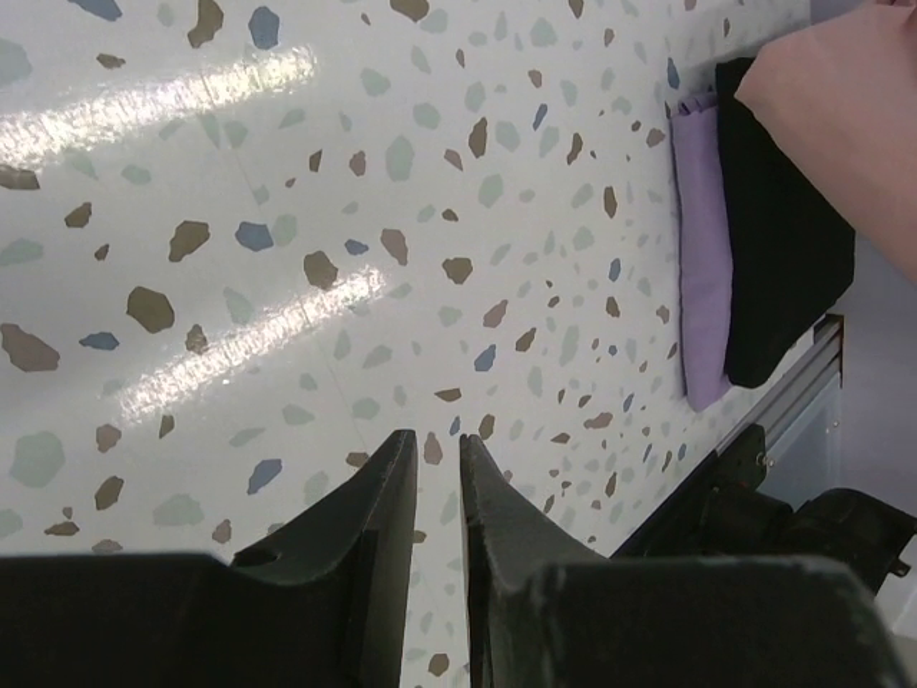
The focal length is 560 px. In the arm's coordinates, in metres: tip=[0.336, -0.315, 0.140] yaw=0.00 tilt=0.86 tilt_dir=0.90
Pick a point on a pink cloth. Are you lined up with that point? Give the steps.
Pink cloth: at (828, 89)
Where the gripper would land if it went straight down: (278, 354)
Error right in the picture: about 0.314 m
Error up in the picture: about 0.141 m
Picture right, in the arm's axes = (cos(yaw), sin(yaw)) = (cos(0.00), sin(0.00)) = (1.000, 0.000)
Picture up, in the arm's axes = (-sin(yaw), cos(yaw)) = (0.000, 1.000)
Move = error right * picture right + error up * picture up = 0.314 * (1.000, 0.000) + 0.141 * (0.000, 1.000) = (0.314, 0.141) m
Target = tip + move = (0.336, -0.315) + (0.314, 0.141) = (0.650, -0.174) m
Length of the move = sqrt(0.314^2 + 0.141^2) = 0.344 m
Lined up (within 0.02 m)? 0.344 >= 0.02, so no
